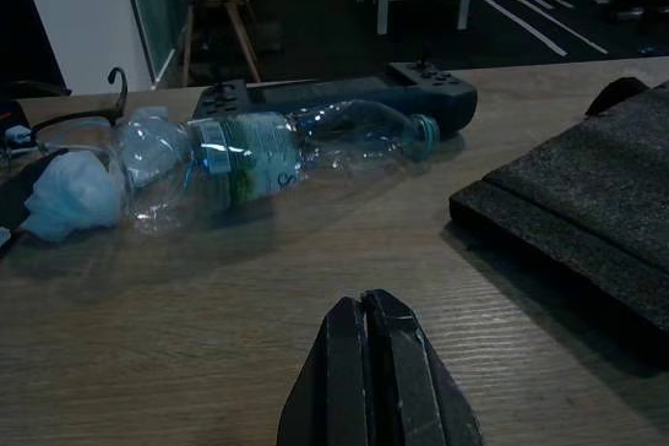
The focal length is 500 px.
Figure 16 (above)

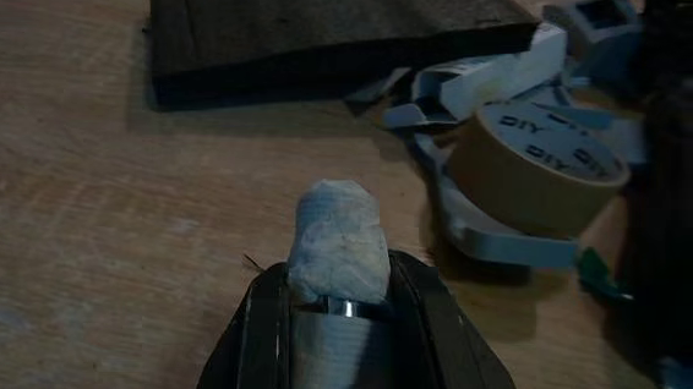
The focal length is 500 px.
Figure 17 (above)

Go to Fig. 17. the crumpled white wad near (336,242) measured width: 2 centimetres
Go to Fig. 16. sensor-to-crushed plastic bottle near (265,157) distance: 28 centimetres
